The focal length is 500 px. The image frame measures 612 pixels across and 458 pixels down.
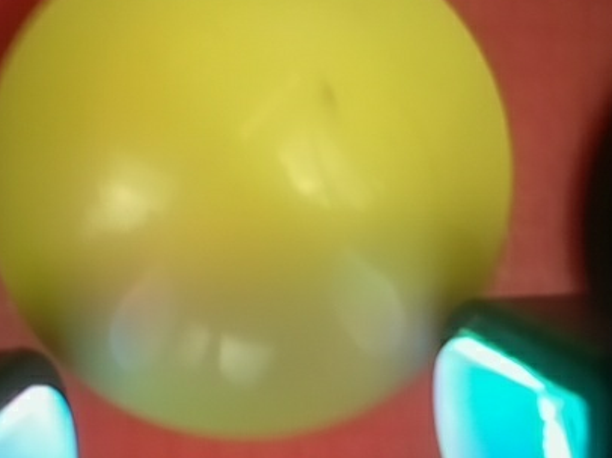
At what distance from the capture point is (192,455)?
97 mm

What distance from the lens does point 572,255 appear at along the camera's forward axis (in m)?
0.106

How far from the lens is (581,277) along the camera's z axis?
106mm

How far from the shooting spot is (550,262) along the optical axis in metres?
0.106

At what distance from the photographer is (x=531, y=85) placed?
4.04 inches

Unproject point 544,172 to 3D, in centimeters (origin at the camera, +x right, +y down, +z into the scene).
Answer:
(4.9, -1.2, 10.4)

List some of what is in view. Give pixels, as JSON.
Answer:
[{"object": "yellow dome", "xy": [246, 172]}]

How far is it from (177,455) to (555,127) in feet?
0.331

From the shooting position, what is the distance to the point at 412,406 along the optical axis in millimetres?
100

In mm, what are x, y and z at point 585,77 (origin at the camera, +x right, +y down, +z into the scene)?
(58, -31, 103)

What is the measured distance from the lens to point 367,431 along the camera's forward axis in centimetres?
10.0

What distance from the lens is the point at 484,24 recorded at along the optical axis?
10.1cm
